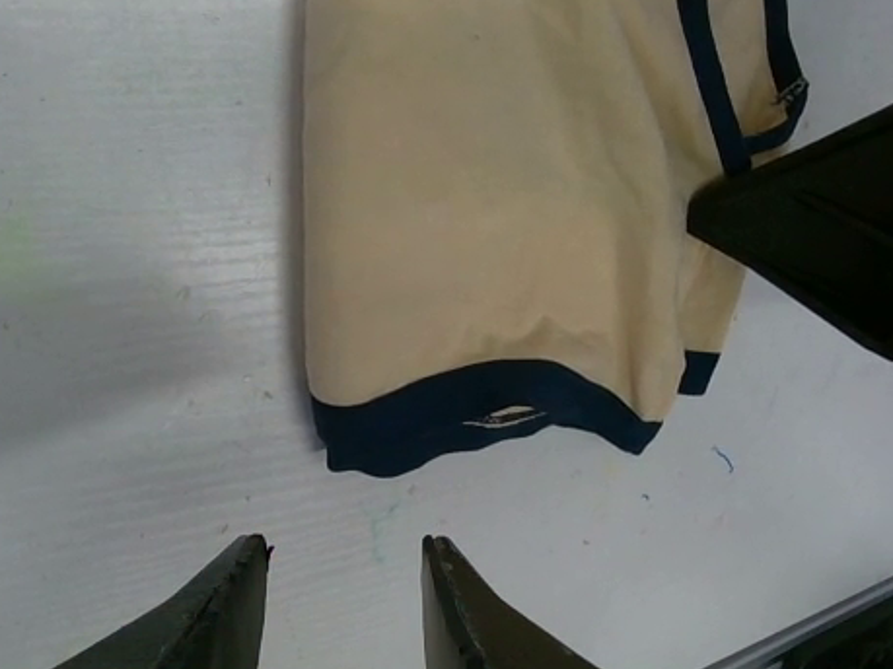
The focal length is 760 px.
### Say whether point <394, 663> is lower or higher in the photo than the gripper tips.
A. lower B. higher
A

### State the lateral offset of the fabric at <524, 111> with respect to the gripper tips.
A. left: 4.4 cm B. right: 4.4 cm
B

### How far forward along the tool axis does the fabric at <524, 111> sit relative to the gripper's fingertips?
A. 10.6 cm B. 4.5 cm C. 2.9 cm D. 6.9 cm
A

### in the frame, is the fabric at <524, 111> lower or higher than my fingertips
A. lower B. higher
B

